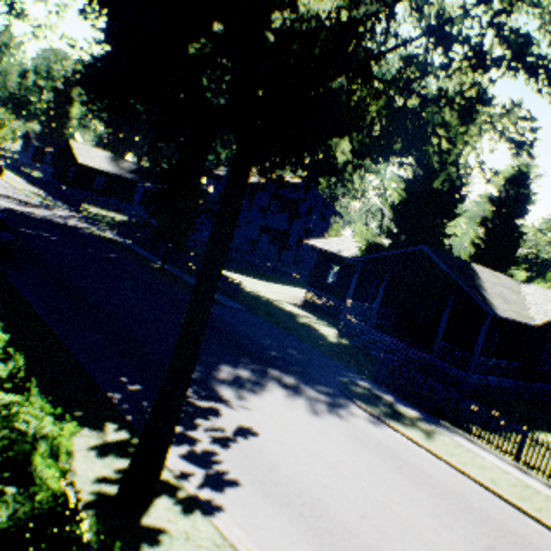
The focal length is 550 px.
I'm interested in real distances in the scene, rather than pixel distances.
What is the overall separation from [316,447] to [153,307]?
43.5ft

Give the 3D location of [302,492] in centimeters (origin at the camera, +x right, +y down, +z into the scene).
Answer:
(66, 477, 1226)

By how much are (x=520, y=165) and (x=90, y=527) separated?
154 feet

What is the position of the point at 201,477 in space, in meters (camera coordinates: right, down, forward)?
(-1.41, 4.16, 11.90)

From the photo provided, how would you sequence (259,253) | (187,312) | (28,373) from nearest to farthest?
1. (28,373)
2. (187,312)
3. (259,253)

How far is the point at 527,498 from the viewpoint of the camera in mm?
15079

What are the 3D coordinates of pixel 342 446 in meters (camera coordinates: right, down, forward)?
(1.95, 4.83, 15.61)

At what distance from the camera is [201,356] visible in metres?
20.6

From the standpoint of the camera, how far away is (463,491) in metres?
14.7

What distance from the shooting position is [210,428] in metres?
14.5

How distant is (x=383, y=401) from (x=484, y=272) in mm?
14724

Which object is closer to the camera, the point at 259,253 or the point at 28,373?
the point at 28,373

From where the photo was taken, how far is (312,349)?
1074 inches

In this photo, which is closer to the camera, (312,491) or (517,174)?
(312,491)

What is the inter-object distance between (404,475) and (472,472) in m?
2.82

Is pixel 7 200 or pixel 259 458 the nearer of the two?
pixel 259 458

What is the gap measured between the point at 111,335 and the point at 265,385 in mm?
5491

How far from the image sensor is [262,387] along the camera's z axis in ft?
62.2

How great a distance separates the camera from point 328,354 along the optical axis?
27.2m

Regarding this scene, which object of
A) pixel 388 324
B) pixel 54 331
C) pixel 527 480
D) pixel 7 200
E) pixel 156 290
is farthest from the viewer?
pixel 7 200

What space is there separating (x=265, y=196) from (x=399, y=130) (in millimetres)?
49341

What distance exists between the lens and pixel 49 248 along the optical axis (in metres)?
33.3

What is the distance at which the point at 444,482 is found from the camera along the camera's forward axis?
588 inches
